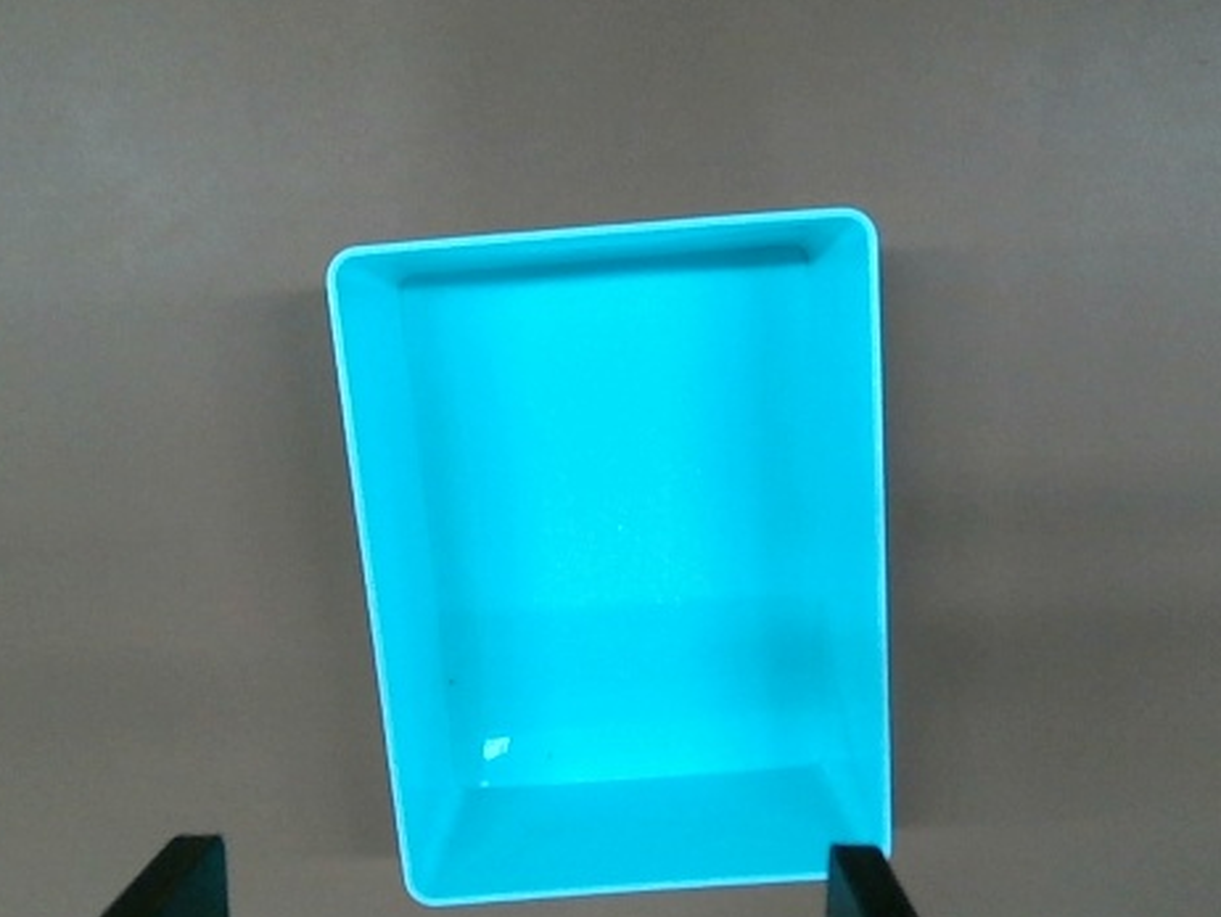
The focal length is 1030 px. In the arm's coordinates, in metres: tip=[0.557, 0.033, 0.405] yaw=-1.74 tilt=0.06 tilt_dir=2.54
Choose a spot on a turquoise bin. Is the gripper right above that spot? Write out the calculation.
Turquoise bin: pixel (611, 429)
Going straight down, the gripper lands at: (594, 478)
Offset right in the picture ≈ 0.010 m
Offset up in the picture ≈ 0.027 m
Picture right, in the arm's axes = (cos(yaw), sin(yaw)) = (cos(-1.74), sin(-1.74)) = (-0.168, -0.986)
Picture up, in the arm's axes = (-sin(yaw), cos(yaw)) = (0.986, -0.168)
Move = offset right × picture right + offset up × picture up = 0.010 × (-0.168, -0.986) + 0.027 × (0.986, -0.168) = (0.025, -0.014) m
New position = tip + move = (0.557, 0.033) + (0.025, -0.014) = (0.582, 0.019) m
Distance to move = √(0.025² + (-0.014)²) = 0.029 m
Lined up (within 0.02 m)? 0.029 ≥ 0.02, so no
